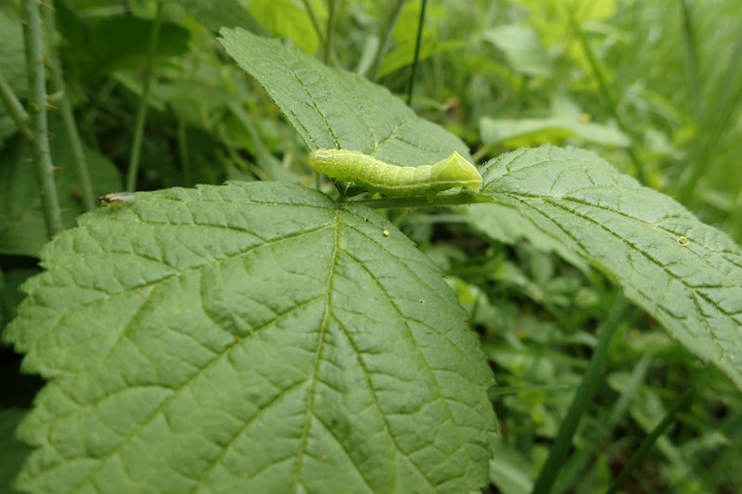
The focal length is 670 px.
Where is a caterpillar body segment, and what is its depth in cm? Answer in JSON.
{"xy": [396, 173], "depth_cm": 12.3}
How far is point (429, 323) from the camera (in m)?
0.10
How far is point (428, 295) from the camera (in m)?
0.11
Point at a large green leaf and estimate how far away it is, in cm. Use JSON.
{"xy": [339, 106], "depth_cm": 13.1}
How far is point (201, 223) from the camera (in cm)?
10.7
